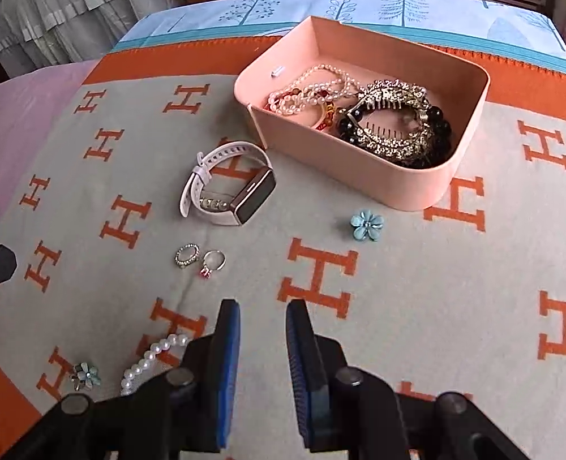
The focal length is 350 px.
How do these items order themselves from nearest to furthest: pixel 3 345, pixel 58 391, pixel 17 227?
pixel 58 391 → pixel 3 345 → pixel 17 227

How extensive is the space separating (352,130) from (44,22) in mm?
1725

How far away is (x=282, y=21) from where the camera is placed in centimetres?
37.9

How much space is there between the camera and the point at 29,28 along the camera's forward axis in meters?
1.19

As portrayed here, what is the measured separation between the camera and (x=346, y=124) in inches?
10.01

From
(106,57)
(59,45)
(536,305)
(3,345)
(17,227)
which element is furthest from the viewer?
(59,45)

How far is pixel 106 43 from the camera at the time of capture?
125.7cm

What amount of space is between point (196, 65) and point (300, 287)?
293mm

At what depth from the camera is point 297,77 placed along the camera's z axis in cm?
30.8

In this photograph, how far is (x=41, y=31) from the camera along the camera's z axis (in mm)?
1193

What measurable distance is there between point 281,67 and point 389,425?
29.2cm

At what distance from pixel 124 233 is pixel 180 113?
0.454 ft

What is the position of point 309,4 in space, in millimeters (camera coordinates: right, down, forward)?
(39, -299, 390)

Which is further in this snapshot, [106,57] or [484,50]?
[106,57]

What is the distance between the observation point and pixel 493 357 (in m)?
0.17

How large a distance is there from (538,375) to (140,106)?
0.44m

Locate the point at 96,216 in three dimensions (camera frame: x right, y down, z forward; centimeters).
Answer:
(-17.3, -1.2, 28.8)

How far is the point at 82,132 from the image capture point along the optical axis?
1.190ft

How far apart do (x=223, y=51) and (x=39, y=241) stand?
0.974 ft

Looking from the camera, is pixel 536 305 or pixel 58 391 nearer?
pixel 536 305

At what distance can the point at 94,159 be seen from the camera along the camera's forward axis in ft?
1.08

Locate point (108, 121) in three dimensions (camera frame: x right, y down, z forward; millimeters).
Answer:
(-204, -127, 356)

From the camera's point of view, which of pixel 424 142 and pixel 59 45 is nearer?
pixel 424 142
